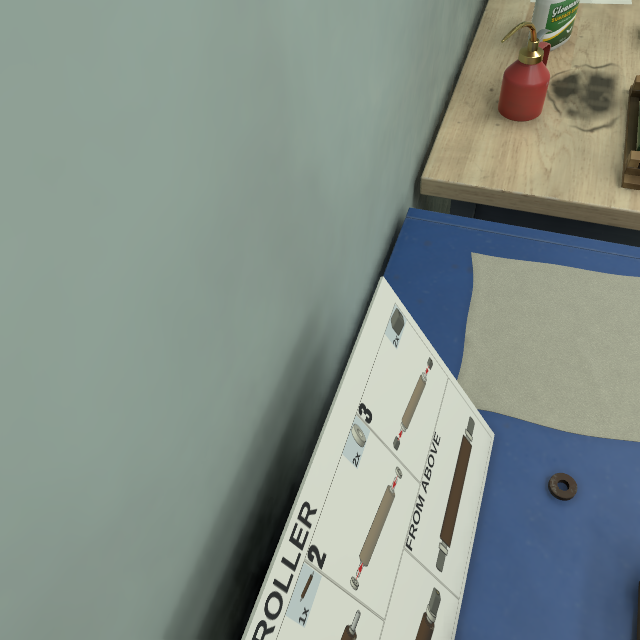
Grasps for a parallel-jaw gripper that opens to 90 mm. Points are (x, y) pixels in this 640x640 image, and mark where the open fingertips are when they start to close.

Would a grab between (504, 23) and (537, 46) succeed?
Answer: Yes

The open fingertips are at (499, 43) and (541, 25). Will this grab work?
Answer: No

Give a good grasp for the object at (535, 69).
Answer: [[522, 40], [554, 51]]

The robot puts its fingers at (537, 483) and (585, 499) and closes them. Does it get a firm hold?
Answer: Yes

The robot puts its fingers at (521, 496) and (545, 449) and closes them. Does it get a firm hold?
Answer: No

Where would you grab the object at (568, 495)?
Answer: [[539, 474], [584, 502]]

